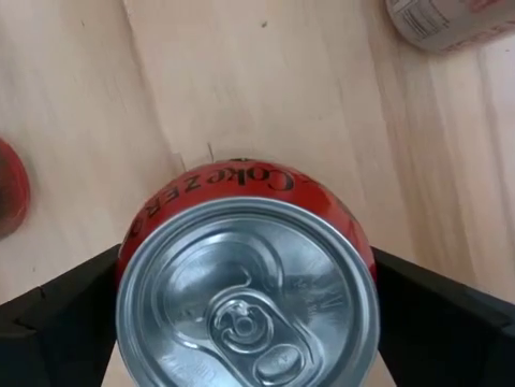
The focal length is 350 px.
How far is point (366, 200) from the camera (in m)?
0.187
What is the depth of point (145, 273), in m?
0.081
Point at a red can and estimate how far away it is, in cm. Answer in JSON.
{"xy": [245, 290], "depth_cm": 8.1}
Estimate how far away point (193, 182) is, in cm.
8.8
